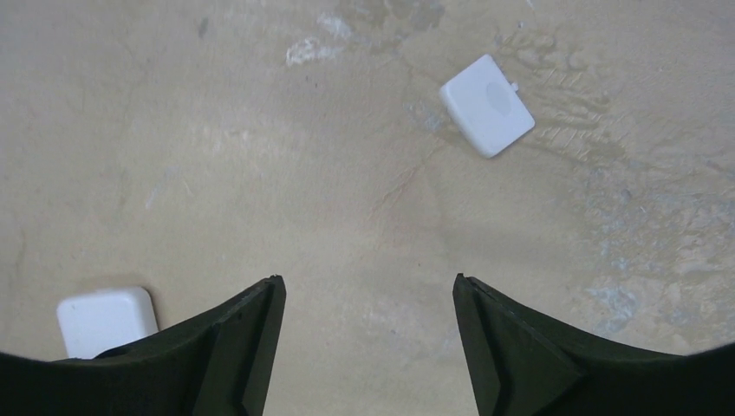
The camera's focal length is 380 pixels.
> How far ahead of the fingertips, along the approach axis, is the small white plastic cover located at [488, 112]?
10.3 centimetres.
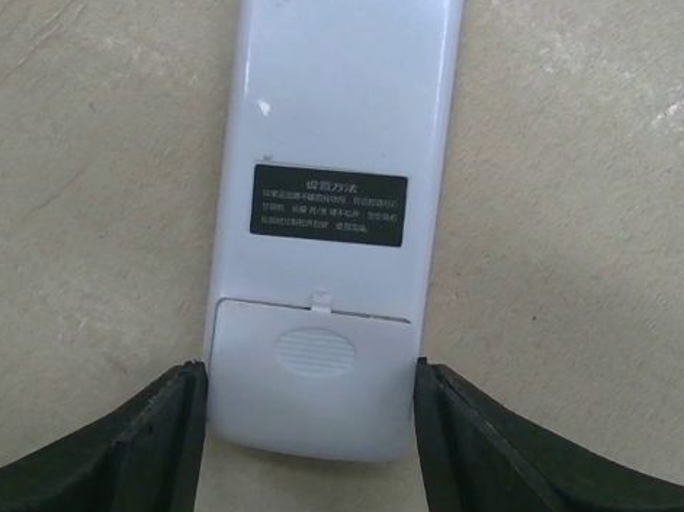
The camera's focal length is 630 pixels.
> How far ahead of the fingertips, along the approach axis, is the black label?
3.2 centimetres.
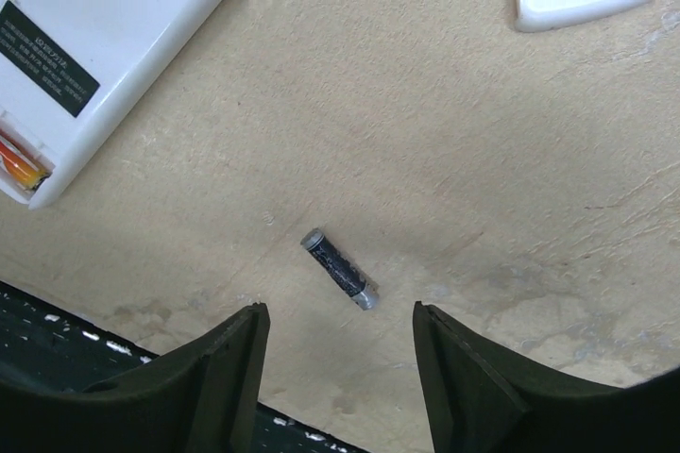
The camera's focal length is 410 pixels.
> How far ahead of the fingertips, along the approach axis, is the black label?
6.0 centimetres.
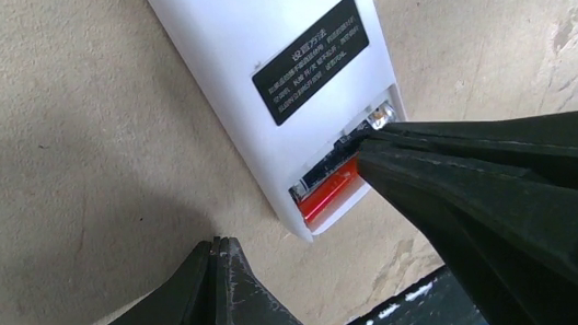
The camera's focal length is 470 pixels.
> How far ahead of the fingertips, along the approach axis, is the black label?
1.9 centimetres.
